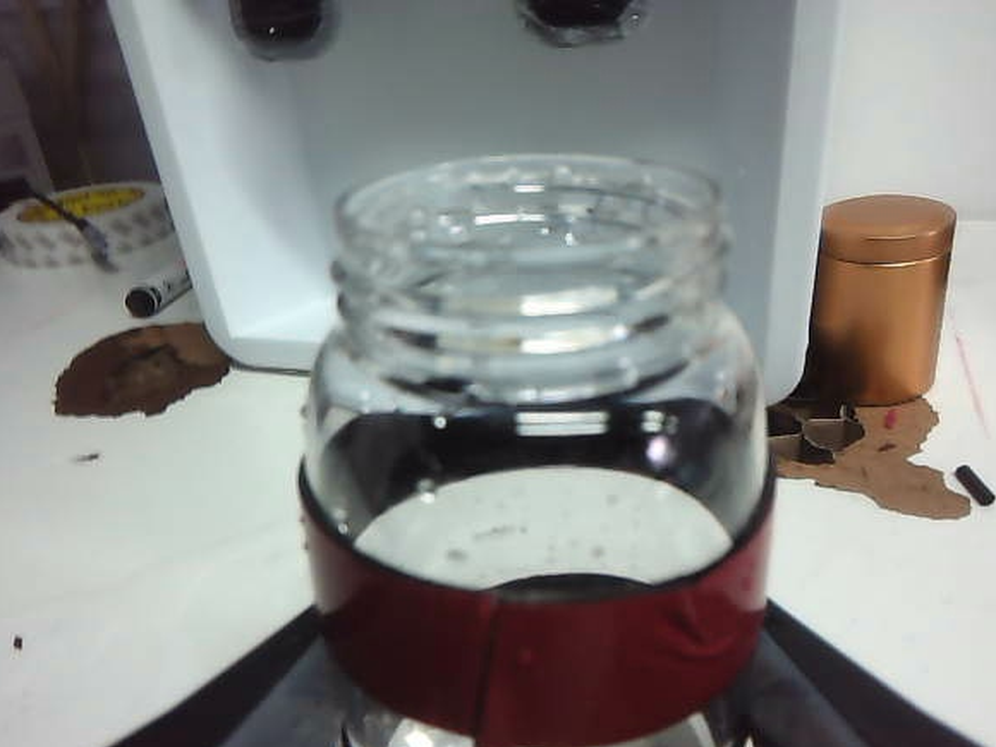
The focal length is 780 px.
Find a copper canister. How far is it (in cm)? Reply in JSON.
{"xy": [885, 253], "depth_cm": 26.9}
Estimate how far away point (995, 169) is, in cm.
46.4
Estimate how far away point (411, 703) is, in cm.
7.7
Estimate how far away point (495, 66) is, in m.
0.293
